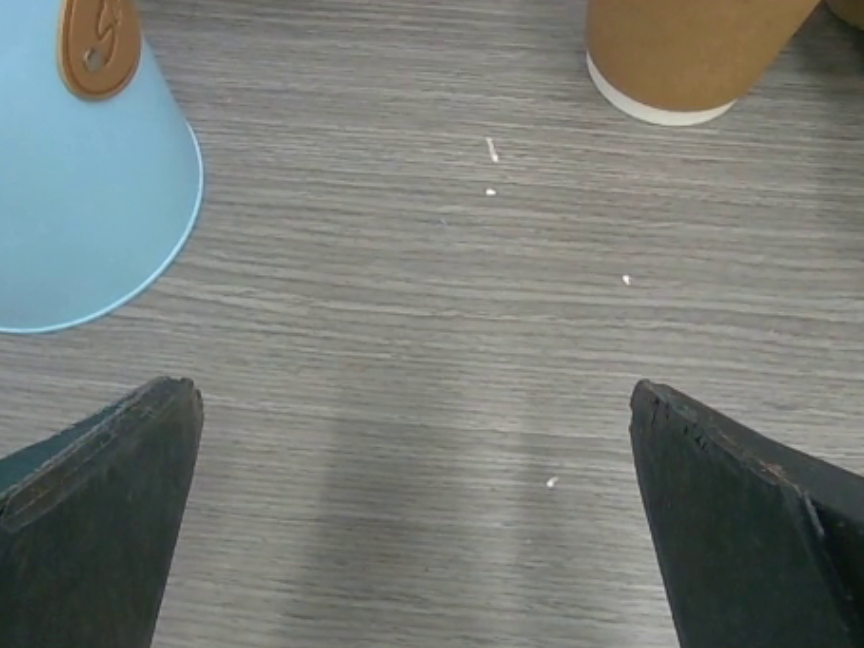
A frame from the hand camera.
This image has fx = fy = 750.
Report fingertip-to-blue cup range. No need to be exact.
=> About 115 mm.
